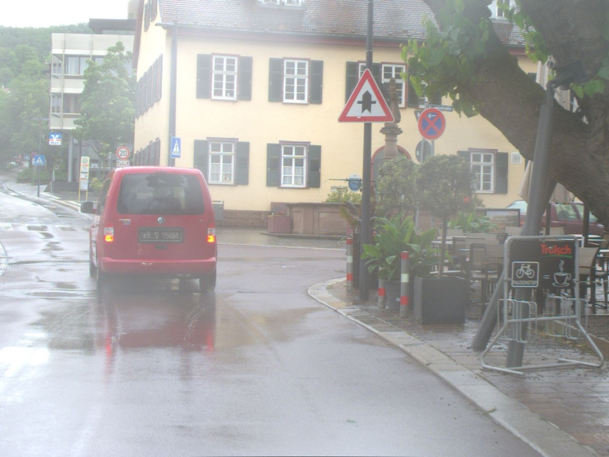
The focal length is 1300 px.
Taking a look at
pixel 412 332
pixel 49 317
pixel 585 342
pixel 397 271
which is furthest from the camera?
pixel 397 271

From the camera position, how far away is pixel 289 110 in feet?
156

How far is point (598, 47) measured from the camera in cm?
1032

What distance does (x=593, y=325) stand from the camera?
13424 mm

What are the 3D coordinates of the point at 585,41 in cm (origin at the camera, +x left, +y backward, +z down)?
(-222, -1034, -147)

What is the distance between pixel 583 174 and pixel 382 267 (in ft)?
17.0

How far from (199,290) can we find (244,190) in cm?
2816

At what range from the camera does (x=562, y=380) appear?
10.5 meters

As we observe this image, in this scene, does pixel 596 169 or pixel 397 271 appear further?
pixel 397 271

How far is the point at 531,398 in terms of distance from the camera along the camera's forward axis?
9.78 metres

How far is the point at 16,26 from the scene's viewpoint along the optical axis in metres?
35.2

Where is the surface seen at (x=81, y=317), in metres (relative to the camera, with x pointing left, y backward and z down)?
(3.08, -17.97, 1.21)

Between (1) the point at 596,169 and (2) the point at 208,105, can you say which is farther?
(2) the point at 208,105

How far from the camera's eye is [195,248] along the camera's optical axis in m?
18.3

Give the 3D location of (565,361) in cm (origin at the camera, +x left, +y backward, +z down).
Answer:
(-230, -1152, 117)

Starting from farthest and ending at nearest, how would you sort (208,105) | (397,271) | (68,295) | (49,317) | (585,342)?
1. (208,105)
2. (68,295)
3. (397,271)
4. (49,317)
5. (585,342)

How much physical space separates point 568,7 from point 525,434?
425 centimetres

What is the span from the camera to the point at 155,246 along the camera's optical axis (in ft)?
59.5

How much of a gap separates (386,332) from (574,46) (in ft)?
13.5

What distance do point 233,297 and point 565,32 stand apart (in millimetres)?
7981

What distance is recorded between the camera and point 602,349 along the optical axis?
11.1m

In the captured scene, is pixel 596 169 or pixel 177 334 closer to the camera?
pixel 596 169

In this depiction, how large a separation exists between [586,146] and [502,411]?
3.09 metres
